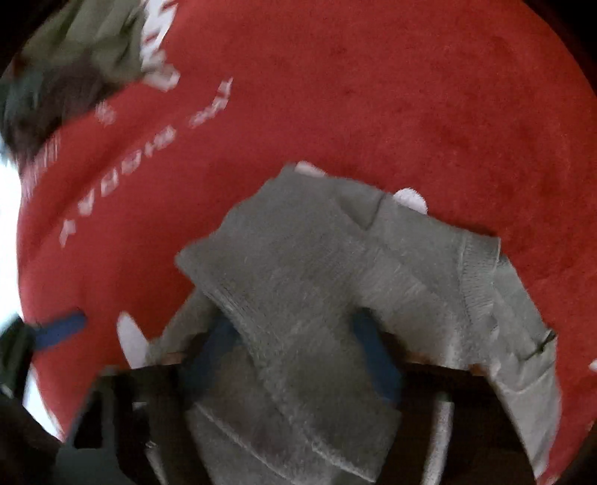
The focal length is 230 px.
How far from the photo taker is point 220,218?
0.147 m

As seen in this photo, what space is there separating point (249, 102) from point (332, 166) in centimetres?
14.0

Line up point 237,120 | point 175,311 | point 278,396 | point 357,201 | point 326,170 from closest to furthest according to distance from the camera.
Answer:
point 278,396 → point 175,311 → point 357,201 → point 326,170 → point 237,120

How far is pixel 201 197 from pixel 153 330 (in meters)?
0.098

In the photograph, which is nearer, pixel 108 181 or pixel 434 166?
pixel 434 166

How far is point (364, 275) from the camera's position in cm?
12.2

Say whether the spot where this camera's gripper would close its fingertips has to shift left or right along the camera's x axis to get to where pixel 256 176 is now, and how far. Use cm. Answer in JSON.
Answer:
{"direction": "left", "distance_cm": 2.9}

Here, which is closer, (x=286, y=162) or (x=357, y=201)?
(x=357, y=201)

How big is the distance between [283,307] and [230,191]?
0.309 feet

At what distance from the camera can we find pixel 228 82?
0.772 ft

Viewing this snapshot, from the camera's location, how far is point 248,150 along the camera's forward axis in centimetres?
18.1

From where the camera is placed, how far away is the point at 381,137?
15.8 cm

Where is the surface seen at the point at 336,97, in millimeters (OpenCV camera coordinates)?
(38, -137, 165)

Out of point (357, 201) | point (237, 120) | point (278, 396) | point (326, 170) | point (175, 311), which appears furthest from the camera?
point (237, 120)

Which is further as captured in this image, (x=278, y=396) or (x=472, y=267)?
(x=472, y=267)

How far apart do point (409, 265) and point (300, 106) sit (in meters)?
0.173

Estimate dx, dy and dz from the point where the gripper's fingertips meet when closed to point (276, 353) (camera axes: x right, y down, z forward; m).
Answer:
(-0.009, 0.012, -0.026)

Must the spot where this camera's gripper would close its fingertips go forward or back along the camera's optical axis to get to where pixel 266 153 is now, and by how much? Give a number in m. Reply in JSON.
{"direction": "forward", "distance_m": 0.049}

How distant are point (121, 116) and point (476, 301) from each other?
0.495 m

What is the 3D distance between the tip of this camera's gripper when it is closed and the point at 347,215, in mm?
69

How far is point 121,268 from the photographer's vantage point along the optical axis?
130 mm

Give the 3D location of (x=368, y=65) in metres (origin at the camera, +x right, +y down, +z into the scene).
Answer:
(0.064, -0.159, 0.137)

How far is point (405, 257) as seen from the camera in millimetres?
127

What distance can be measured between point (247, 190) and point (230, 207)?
0.019m

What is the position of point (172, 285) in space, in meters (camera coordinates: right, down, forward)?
(-0.073, 0.019, 0.126)

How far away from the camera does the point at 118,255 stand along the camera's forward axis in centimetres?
13.5

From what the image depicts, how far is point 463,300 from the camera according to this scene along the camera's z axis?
11.7 centimetres
